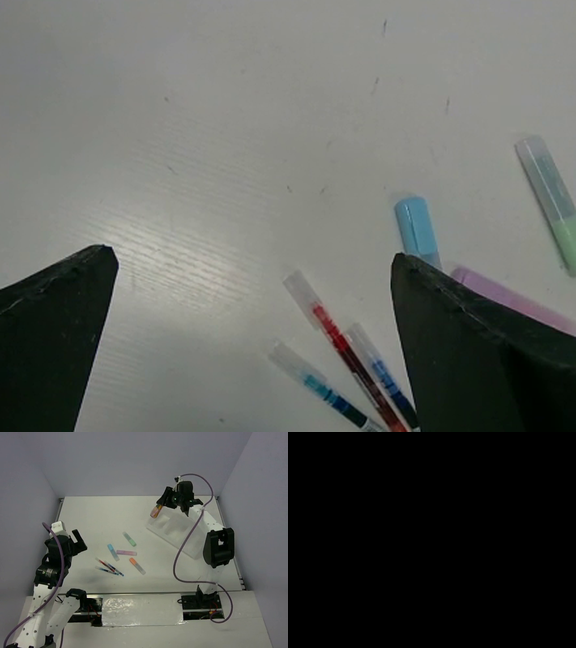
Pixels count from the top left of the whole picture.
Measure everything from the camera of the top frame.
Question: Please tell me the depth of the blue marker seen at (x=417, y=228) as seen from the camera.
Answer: 0.394 meters

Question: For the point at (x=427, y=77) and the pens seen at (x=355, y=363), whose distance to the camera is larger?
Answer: the point at (x=427, y=77)

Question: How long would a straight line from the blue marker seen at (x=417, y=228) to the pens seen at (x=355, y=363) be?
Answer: 0.110 meters

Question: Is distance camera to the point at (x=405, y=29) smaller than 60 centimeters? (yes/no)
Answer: yes

